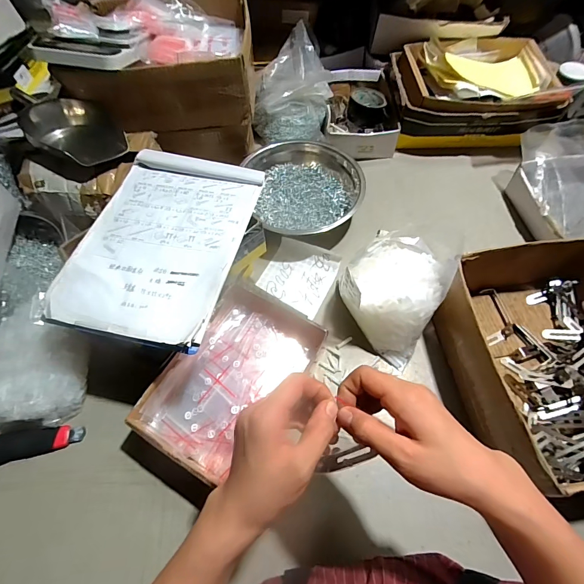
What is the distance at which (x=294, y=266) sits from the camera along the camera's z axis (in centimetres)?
65.7

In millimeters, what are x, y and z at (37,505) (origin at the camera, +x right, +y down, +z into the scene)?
(-349, 293, 476)

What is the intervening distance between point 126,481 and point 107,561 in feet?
0.297

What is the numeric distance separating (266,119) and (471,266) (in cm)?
55.5

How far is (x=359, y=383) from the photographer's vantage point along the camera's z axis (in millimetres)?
309

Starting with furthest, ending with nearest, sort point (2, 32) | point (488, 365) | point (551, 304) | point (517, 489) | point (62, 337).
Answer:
1. point (2, 32)
2. point (551, 304)
3. point (62, 337)
4. point (488, 365)
5. point (517, 489)

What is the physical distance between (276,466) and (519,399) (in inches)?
17.08

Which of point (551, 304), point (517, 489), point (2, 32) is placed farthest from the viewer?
point (2, 32)

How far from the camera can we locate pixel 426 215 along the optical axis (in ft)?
2.304

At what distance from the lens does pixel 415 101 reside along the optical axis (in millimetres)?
718

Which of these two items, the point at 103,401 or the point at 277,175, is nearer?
the point at 103,401

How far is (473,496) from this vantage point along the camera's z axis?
245mm

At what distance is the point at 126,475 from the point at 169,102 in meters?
0.619

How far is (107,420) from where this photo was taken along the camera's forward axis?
1.698ft

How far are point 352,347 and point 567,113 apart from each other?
0.776 m

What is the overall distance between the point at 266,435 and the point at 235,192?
377 mm

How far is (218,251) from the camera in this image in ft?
1.554

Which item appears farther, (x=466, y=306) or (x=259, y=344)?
(x=259, y=344)

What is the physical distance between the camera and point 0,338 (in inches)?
19.49

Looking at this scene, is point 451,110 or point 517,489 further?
point 451,110

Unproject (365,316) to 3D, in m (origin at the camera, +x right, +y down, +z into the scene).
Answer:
(0.112, 0.038, 0.528)

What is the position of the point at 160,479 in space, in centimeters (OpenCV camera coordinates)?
(-18.3, 26.1, 48.2)

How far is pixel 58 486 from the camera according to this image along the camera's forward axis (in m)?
0.490
